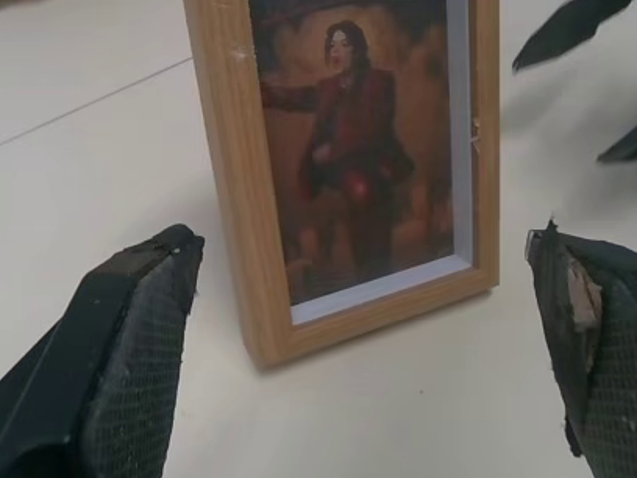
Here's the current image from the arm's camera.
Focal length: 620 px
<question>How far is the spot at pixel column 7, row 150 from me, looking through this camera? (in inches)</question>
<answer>12.8 inches.</answer>
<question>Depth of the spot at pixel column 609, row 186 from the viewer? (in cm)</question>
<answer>32.2 centimetres.</answer>
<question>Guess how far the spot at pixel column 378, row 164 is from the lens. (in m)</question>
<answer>0.230 metres.</answer>
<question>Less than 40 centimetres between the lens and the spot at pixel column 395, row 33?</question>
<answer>Yes.</answer>
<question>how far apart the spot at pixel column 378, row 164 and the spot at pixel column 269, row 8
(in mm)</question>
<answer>72 millimetres.</answer>
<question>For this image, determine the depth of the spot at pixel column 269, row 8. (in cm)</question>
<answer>18.7 centimetres.</answer>
